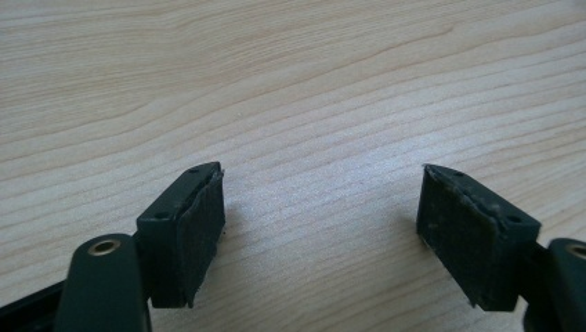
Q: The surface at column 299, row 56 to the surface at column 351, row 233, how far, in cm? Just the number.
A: 9.3
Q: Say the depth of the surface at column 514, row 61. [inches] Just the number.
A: 6.1
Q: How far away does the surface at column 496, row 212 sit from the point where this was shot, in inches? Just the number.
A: 2.5
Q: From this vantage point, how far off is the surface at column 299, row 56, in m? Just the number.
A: 0.152
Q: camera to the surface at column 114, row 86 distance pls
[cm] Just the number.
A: 13.9
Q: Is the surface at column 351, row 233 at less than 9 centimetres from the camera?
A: nope
